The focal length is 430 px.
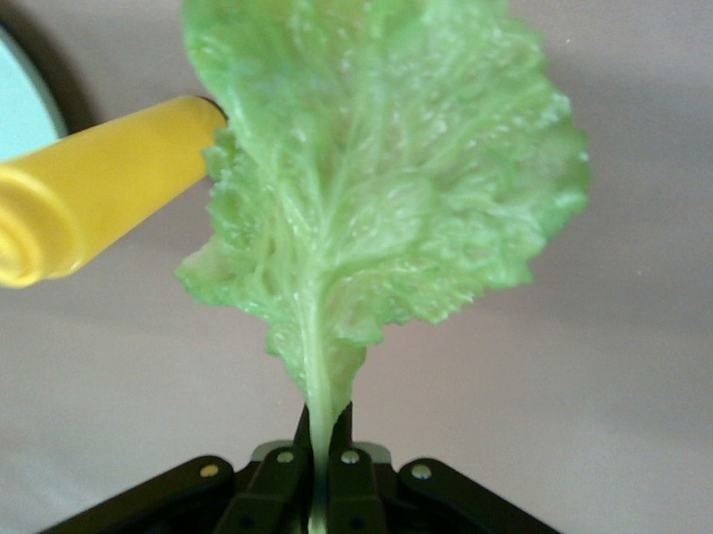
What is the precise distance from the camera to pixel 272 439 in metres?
0.44

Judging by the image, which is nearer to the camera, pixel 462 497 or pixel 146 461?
pixel 462 497

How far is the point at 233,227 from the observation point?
5.27 inches

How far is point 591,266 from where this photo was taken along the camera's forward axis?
268mm

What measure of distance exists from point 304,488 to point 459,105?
109 millimetres

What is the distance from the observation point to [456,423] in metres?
0.37

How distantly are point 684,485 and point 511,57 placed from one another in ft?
1.33

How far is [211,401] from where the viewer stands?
42.0 cm

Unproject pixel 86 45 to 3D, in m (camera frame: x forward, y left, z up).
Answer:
(0.258, 0.165, 0.136)

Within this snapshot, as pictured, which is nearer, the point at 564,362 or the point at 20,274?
the point at 20,274

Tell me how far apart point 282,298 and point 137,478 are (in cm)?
54.7

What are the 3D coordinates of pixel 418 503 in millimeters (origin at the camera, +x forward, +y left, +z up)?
(102, -14, -56)

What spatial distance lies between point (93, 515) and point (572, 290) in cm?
27.4

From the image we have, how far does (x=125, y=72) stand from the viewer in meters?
0.26

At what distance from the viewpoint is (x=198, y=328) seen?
14.55 inches

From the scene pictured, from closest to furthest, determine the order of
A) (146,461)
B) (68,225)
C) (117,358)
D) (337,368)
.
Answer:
(337,368), (68,225), (117,358), (146,461)

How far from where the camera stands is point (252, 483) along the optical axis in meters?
0.10

